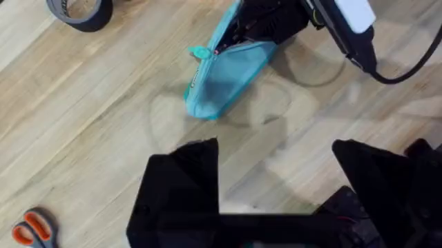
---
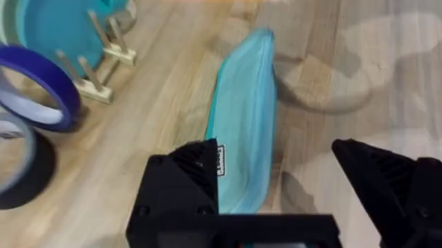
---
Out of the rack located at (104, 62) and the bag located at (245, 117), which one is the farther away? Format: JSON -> {"result": "rack"}
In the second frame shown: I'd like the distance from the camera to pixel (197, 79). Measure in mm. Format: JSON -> {"result_mm": 361}
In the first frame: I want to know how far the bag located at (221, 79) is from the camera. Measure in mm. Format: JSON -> {"result_mm": 421}
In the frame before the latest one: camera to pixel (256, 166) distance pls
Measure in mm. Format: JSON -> {"result_mm": 498}
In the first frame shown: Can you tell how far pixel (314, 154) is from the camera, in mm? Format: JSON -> {"result_mm": 500}
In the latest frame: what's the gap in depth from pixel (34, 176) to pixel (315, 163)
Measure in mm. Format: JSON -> {"result_mm": 65}
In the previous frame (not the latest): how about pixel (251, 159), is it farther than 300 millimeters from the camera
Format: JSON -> {"result": true}
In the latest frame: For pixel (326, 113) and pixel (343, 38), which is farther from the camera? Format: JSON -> {"result": "pixel (343, 38)"}
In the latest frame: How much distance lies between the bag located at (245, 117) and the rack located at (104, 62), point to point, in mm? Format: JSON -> {"result_mm": 224}
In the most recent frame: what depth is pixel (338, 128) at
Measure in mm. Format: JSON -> {"result_mm": 348}
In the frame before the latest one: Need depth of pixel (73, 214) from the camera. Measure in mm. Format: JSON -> {"result_mm": 493}
